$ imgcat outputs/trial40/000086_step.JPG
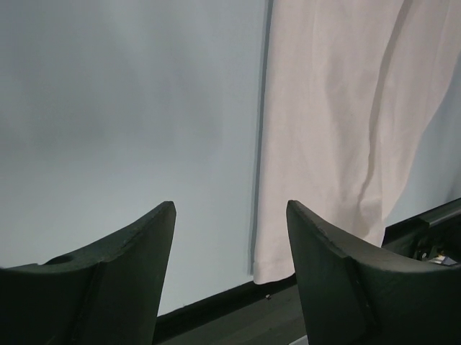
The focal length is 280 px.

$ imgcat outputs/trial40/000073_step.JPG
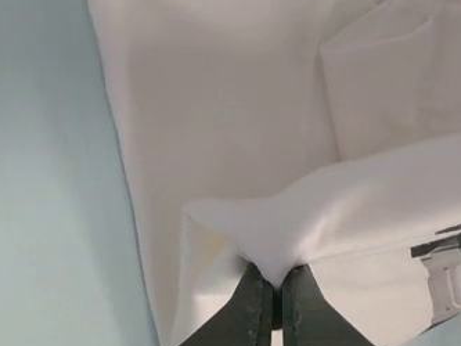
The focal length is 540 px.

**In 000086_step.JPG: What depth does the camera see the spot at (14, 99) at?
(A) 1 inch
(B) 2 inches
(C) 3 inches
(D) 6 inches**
D

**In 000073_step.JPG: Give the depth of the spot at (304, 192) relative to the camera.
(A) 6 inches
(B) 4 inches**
A

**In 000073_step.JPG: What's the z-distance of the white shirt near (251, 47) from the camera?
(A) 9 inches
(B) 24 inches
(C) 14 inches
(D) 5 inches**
A

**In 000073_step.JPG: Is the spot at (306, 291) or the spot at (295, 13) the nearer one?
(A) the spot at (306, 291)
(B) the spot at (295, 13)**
A

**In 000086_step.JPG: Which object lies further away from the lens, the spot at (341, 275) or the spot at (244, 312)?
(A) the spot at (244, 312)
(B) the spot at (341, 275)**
A

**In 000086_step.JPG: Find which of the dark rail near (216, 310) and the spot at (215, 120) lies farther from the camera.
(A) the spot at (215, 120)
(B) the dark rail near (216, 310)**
B

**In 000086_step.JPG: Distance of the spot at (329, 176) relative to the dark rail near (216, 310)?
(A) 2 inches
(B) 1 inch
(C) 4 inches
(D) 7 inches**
D

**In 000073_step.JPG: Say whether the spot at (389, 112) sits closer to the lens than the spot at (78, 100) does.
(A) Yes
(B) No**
B

